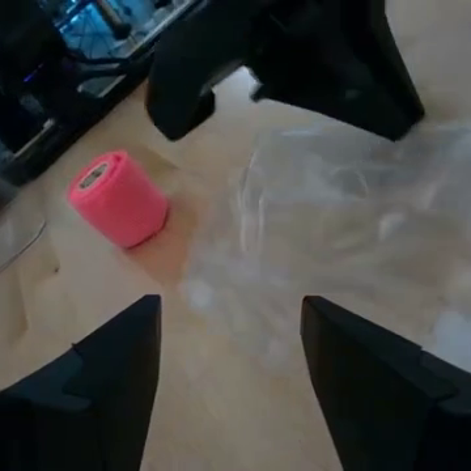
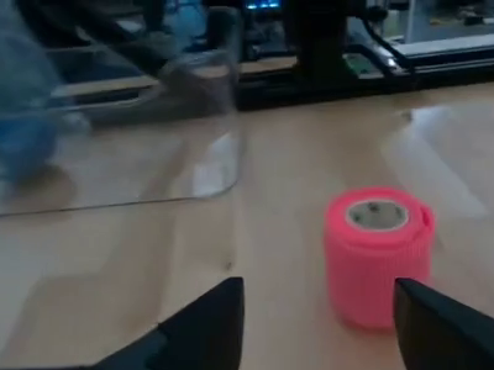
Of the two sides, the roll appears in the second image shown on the right.
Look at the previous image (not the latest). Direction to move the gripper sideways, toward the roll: left.
